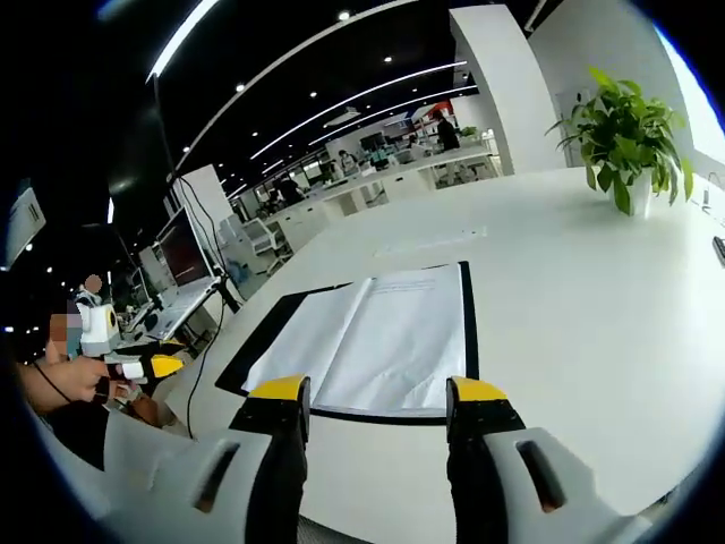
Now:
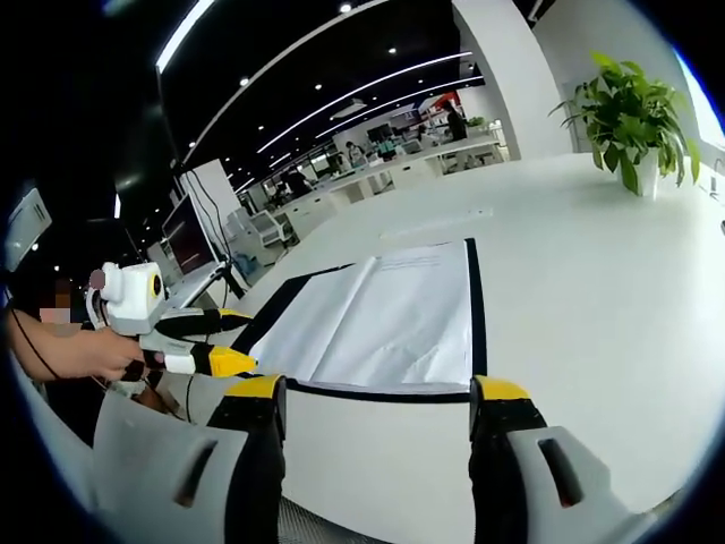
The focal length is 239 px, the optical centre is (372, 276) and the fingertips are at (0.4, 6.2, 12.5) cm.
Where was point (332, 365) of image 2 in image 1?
[333, 389]
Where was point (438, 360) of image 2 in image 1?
[435, 388]
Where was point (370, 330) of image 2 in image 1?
[369, 355]
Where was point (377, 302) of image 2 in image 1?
[374, 326]
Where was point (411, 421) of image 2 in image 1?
[411, 441]
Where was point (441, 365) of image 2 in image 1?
[437, 392]
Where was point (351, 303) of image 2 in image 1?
[349, 326]
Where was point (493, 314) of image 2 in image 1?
[485, 340]
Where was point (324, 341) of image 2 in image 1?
[324, 365]
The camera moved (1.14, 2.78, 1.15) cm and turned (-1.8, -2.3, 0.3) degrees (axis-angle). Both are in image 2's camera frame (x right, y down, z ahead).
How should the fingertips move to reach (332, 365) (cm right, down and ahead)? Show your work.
Same point in image 1: (333, 389)
Lens distortion: too large to triangulate
Estimated depth ≈ 27.8 cm
Right of the camera ≈ -4.9 cm
Down from the camera ≈ 10.9 cm
From the fingertips = (right, down, depth) − fingertips = (-4.9, 10.9, 27.8) − (0.4, 6.2, 12.5) = (-5.3, 4.7, 15.3) cm
Is that point where the fingertips would close? no
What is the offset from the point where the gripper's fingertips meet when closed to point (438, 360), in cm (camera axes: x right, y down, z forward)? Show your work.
Same point in image 1: (435, 388)
Lens distortion: too large to triangulate
Estimated depth ≈ 21.8 cm
Right of the camera ≈ 6.5 cm
Down from the camera ≈ 8.2 cm
From the fingertips = (right, down, depth) − fingertips = (6.5, 8.2, 21.8) − (0.4, 6.2, 12.5) = (6.1, 2.0, 9.3) cm
Is that point where the fingertips would close? no
